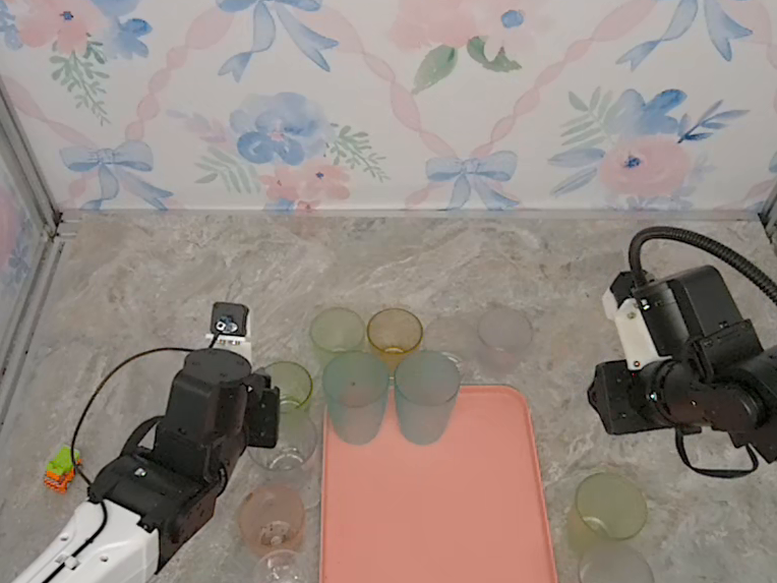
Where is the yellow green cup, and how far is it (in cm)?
(599, 514), 91.0 cm
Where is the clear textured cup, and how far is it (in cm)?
(507, 330), 100.9 cm
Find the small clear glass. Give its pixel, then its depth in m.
(281, 581), 0.867 m
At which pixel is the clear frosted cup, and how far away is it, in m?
(463, 347), 1.068 m
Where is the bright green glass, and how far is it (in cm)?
(293, 379), 96.5 cm
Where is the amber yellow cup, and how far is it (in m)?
(397, 325), 1.027 m
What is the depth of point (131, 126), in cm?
115.6
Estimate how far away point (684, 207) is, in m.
1.29
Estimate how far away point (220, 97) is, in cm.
111.5
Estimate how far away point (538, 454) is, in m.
0.97
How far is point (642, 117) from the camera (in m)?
1.15
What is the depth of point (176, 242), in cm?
121.2
